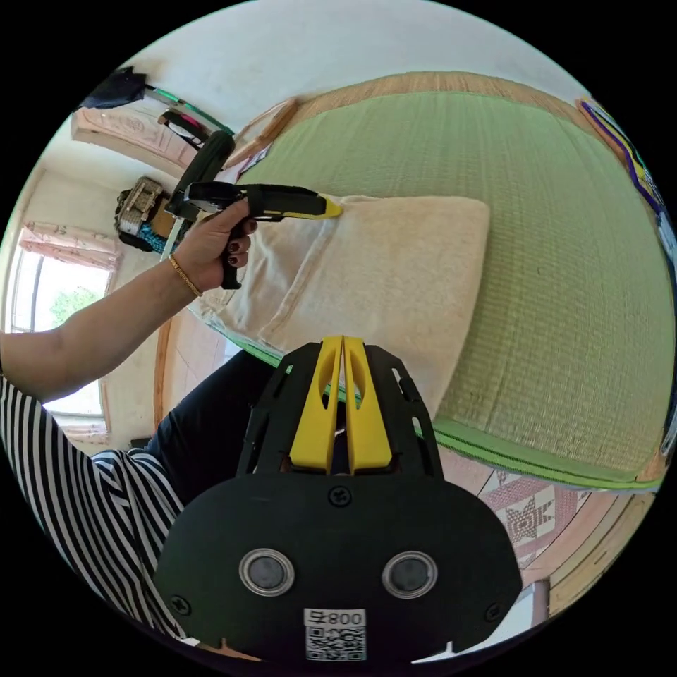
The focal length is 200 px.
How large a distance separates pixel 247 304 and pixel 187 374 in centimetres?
204.4

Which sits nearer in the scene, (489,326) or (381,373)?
(381,373)

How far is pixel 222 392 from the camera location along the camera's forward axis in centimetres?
29.2

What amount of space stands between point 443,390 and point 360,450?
0.137 meters

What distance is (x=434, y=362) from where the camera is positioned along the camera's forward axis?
0.173m

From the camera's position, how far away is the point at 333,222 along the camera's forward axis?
0.808 ft

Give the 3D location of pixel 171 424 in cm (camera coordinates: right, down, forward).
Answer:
(-30.6, 14.8, 26.5)

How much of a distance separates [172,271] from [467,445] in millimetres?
349

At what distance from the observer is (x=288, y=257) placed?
0.907 feet

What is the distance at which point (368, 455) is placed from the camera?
0.200ft

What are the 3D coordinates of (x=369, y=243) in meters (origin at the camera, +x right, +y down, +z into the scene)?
(0.038, -0.119, 0.217)

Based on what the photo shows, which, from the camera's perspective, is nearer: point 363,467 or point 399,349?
point 363,467

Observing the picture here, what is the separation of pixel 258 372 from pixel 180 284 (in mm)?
192

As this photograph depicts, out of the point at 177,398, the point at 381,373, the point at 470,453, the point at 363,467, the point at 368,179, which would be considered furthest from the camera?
the point at 177,398

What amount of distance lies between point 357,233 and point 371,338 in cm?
13.7

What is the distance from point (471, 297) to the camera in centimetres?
16.0

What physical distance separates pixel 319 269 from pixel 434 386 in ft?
0.640

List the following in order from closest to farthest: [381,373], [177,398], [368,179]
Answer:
[381,373] < [368,179] < [177,398]

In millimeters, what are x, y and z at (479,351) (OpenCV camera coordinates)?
(134, 8, 158)

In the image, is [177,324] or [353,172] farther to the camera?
[177,324]

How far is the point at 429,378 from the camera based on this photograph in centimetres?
17.3

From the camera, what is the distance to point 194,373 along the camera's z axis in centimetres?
160.2

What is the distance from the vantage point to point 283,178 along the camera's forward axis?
0.379 meters
